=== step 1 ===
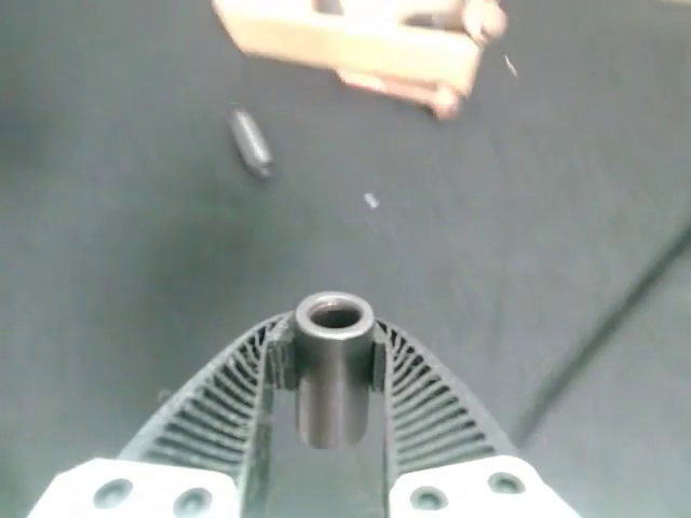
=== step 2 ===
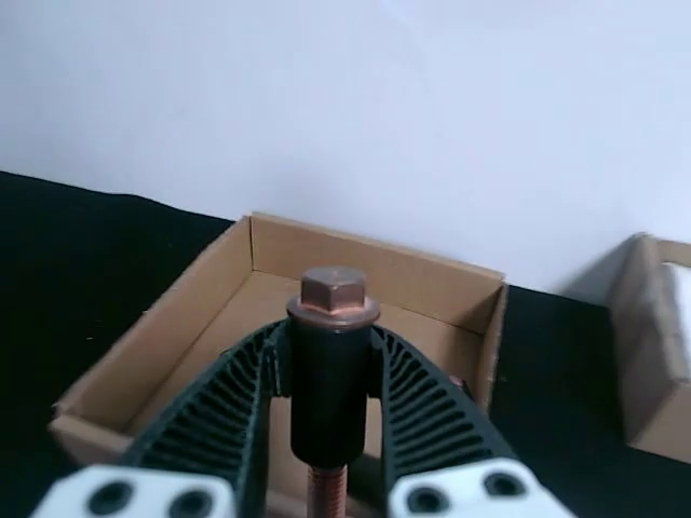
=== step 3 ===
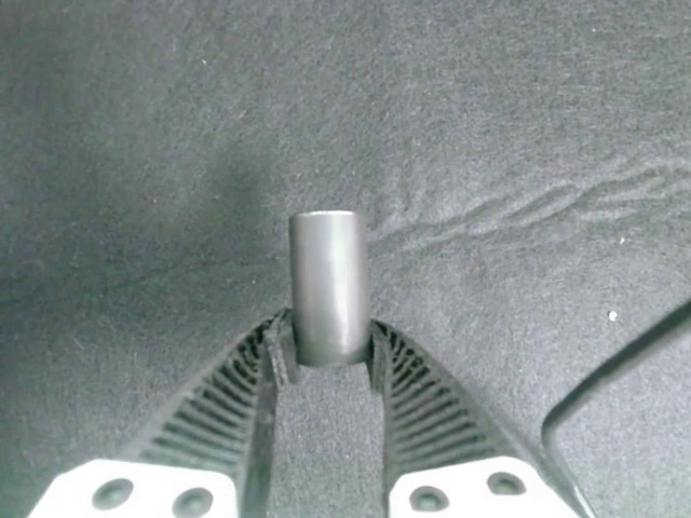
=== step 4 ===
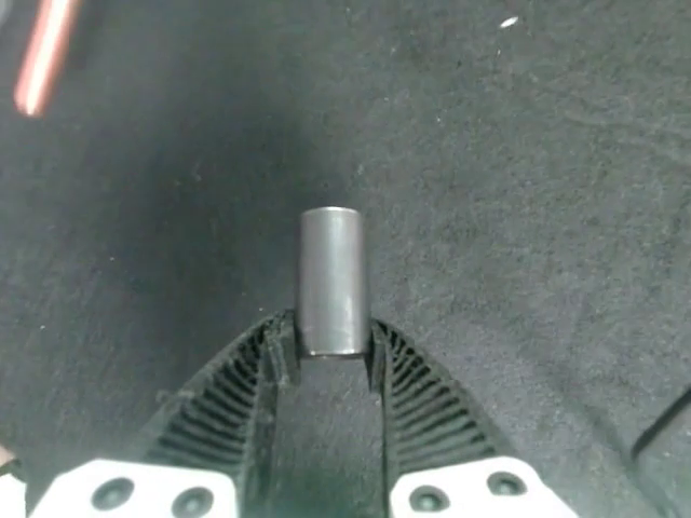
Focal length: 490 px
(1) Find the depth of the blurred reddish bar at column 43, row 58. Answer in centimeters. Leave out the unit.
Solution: 20
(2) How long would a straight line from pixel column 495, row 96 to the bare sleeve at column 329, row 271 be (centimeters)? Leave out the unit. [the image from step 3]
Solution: 9
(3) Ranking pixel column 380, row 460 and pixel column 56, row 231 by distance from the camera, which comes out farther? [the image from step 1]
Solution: pixel column 56, row 231
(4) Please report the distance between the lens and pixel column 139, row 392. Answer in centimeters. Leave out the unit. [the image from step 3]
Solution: 17
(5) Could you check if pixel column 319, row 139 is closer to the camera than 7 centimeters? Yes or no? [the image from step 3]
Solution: No
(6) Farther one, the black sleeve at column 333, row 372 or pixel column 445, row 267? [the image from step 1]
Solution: pixel column 445, row 267
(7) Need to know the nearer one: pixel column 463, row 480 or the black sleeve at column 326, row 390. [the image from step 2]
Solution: pixel column 463, row 480
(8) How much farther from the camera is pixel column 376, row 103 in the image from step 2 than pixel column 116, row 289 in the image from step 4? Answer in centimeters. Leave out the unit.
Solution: 10
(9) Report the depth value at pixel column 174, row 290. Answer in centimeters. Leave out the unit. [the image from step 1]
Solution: 28
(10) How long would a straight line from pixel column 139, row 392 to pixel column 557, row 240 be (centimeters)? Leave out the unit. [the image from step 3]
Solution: 15
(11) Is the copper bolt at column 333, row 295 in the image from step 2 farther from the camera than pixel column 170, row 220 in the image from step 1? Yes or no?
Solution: No
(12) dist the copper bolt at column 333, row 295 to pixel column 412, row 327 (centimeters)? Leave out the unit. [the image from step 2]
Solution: 18
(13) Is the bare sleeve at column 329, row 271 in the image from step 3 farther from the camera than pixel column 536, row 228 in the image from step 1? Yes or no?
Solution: No
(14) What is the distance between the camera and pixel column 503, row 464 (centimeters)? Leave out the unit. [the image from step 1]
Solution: 8
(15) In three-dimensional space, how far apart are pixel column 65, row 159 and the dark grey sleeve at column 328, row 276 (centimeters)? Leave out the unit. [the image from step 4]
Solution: 14
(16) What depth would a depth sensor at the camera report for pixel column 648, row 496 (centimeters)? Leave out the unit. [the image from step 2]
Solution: 21
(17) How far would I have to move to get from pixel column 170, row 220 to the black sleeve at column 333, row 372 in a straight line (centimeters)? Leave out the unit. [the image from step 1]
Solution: 21
